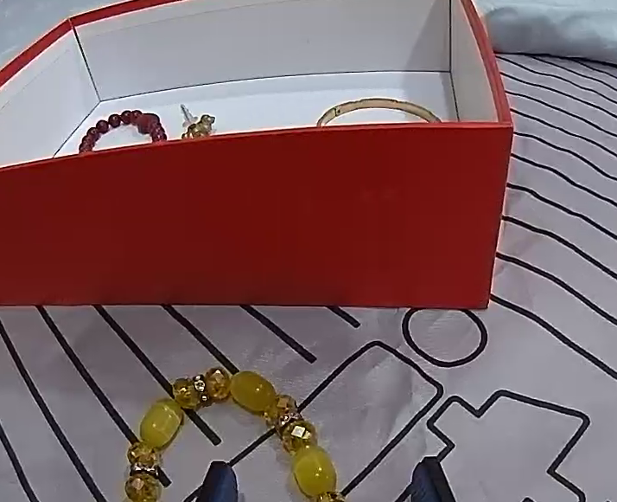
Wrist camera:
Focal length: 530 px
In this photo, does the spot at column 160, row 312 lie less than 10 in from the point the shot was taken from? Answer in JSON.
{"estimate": true}

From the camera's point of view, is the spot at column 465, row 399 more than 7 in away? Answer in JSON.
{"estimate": false}

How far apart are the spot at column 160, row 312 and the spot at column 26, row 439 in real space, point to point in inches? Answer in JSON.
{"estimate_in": 2.5}

